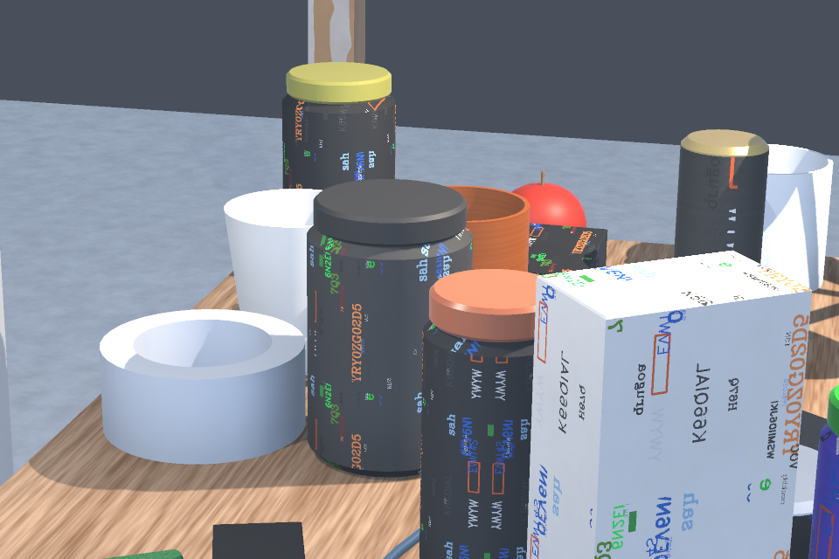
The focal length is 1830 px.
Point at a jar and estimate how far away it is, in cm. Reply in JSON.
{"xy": [375, 316], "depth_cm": 92.1}
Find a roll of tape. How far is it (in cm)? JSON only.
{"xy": [203, 397], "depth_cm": 95.5}
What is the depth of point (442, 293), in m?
0.782
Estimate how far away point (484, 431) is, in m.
0.778
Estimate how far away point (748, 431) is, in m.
0.721
